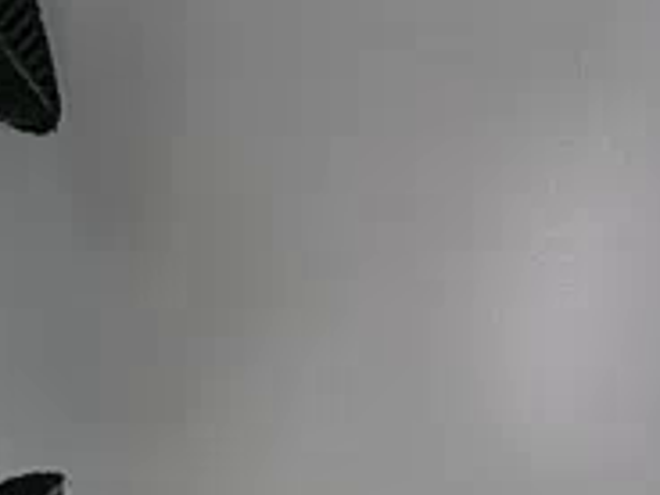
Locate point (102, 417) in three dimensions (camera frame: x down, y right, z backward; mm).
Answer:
(49, -65, -224)

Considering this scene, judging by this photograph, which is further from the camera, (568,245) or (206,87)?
(568,245)

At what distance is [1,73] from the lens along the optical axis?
16.1 centimetres

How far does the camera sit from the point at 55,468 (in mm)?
229

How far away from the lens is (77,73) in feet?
0.56

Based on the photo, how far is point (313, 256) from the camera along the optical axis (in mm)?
212

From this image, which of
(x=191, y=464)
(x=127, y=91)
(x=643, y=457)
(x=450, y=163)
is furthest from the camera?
(x=643, y=457)

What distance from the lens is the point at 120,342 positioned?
0.21m

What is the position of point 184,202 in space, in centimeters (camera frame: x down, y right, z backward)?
(-1.1, -3.5, -19.3)

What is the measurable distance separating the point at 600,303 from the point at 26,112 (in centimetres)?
17.9

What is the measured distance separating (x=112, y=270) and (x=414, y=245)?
0.08 metres

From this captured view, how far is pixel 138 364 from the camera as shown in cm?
21.6

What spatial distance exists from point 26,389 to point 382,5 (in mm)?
136

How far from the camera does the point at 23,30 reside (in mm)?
160

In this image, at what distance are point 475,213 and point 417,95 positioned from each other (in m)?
0.04

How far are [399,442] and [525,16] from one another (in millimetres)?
145

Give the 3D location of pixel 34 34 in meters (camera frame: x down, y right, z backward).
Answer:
(-0.043, -0.060, -0.162)

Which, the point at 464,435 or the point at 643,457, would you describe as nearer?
the point at 464,435

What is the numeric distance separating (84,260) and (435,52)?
0.328 ft

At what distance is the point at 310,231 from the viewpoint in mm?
207

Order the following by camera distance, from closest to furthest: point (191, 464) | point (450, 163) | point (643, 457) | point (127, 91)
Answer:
point (127, 91), point (450, 163), point (191, 464), point (643, 457)

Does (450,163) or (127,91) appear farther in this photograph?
(450,163)

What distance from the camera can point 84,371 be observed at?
213 mm
